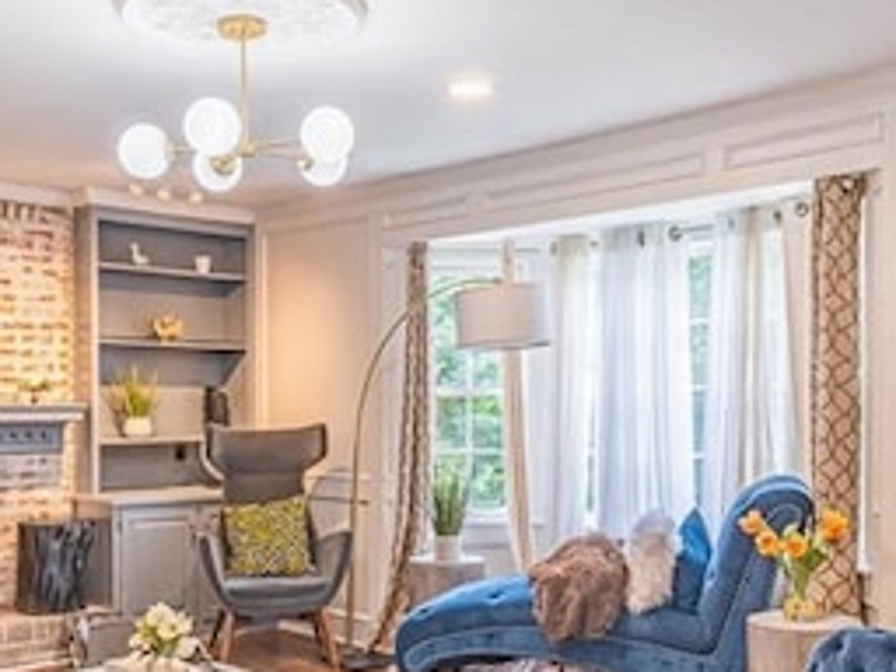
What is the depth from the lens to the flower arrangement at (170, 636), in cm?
357.6
